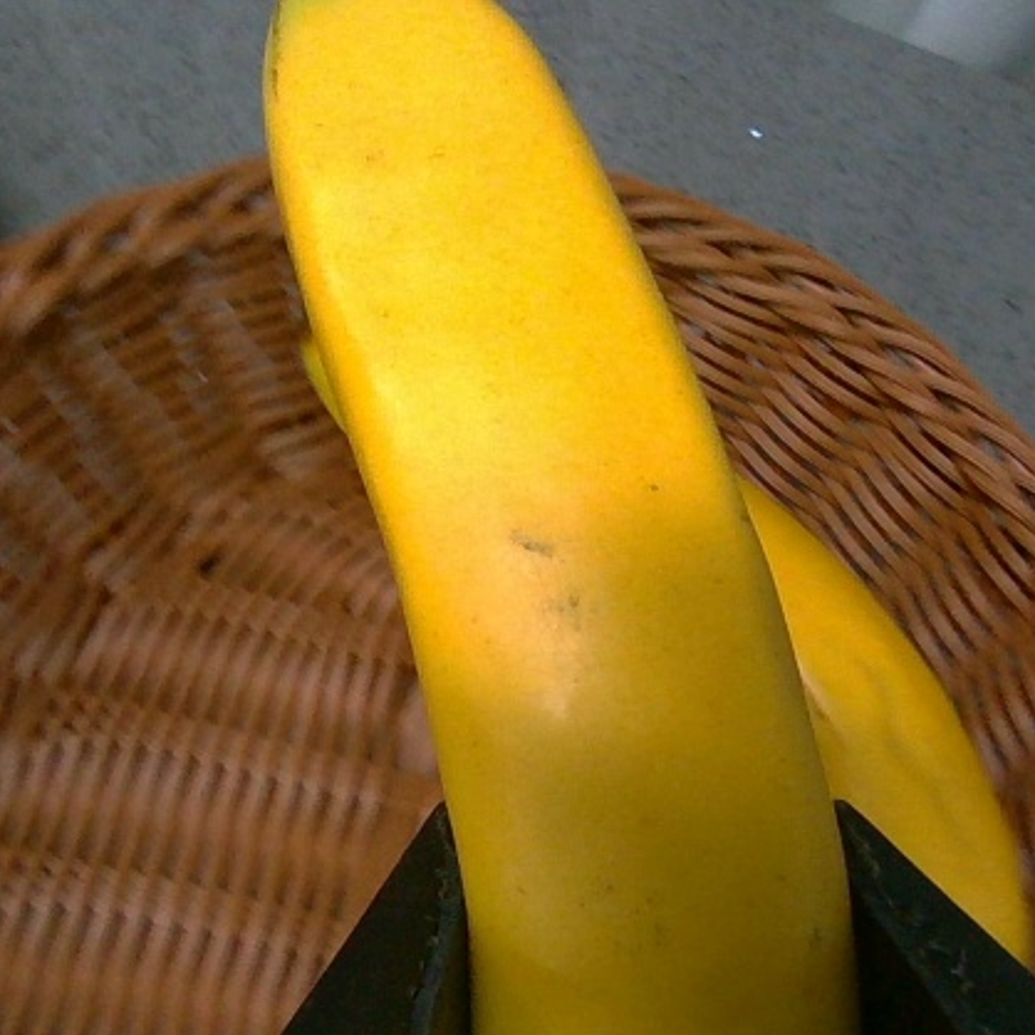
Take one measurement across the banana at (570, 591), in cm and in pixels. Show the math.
True size: about 3.1 cm
Opposite edges: (410, 624), (762, 553)
Size in pixels = sqrt((762 - 410)^2 + (624 - 553)^2) = 359 px
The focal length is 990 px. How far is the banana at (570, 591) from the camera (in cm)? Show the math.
Depth = focal length * true size / size in pixels = 990 * 3.1 / 359 = 8.5 cm
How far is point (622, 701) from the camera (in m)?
0.075
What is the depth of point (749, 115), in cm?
33.4
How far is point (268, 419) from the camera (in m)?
0.217
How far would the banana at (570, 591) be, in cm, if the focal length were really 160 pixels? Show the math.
Depth = focal length * true size / size in pixels = 160 * 3.1 / 359 = 1.4 cm
